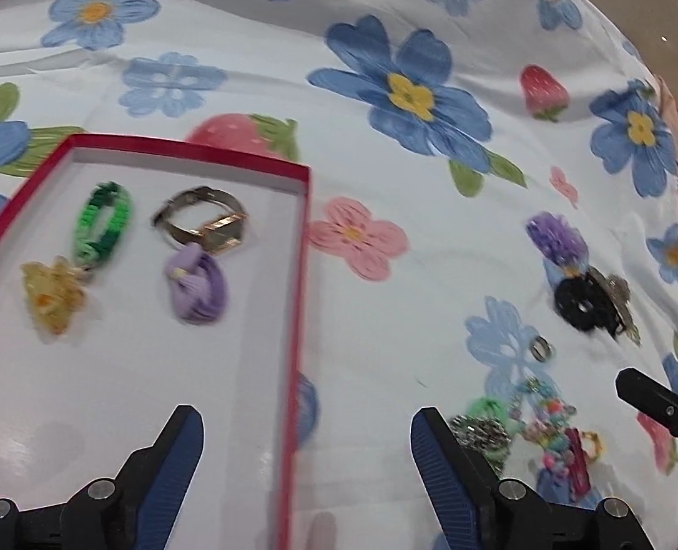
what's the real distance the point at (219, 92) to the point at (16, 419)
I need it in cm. 34.8cm
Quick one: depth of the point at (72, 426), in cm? 14.8cm
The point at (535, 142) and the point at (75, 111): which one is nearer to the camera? the point at (75, 111)
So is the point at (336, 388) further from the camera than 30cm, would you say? no
